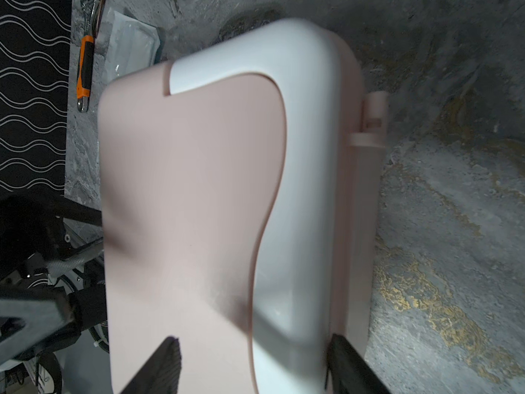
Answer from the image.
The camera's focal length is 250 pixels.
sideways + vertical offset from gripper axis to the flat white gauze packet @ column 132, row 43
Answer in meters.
Aligning the claw with the flat white gauze packet @ column 132, row 43 in the gripper's own frame takes 0.183 m to the left and 0.128 m up.

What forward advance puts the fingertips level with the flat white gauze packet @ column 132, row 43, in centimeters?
The fingertips would draw even with the flat white gauze packet @ column 132, row 43 after a forward move of 35.9 cm.

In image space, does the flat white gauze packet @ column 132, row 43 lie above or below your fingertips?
In the picture, the flat white gauze packet @ column 132, row 43 is above the fingertips.

